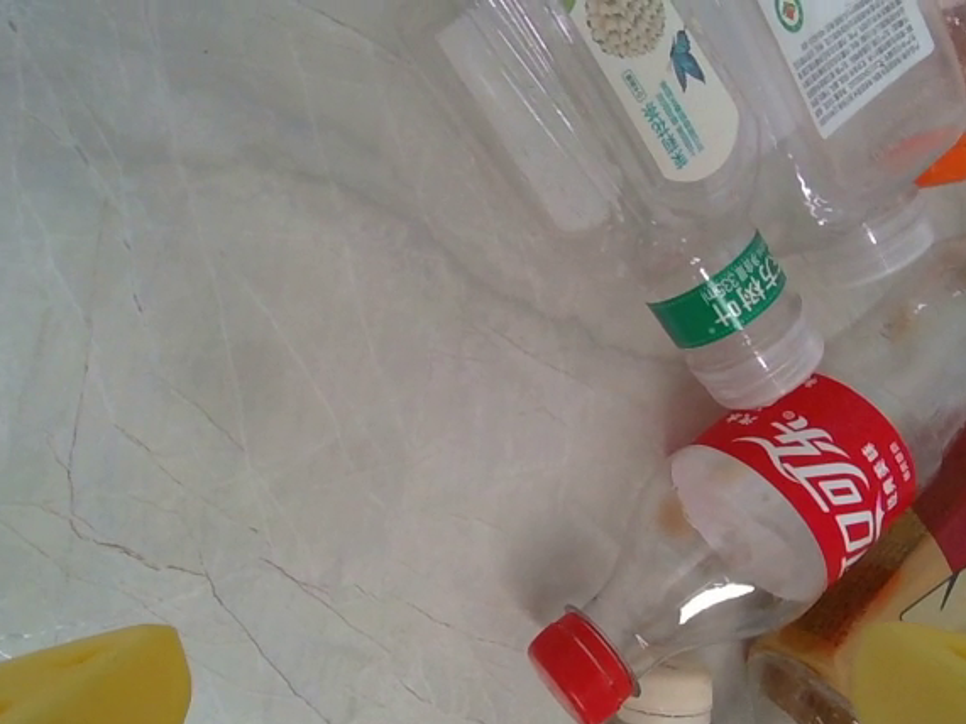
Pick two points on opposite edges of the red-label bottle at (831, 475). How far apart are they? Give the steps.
Physical span ≈ 5.1 cm
Edges: (769, 406), (882, 532)
Apparent span = √((882 - 769)² + (532 - 406)²) = 169 px
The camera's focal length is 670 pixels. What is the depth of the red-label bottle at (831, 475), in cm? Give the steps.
Depth = focal length × physical span / apparent span = 670 × 5.1 / 169 = 20.2 cm
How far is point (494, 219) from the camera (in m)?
0.213
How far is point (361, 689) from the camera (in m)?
0.202
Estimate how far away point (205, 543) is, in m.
0.183
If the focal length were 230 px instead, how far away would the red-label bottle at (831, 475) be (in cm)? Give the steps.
Depth = focal length × physical span / apparent span = 230 × 5.1 / 169 = 6.9 cm
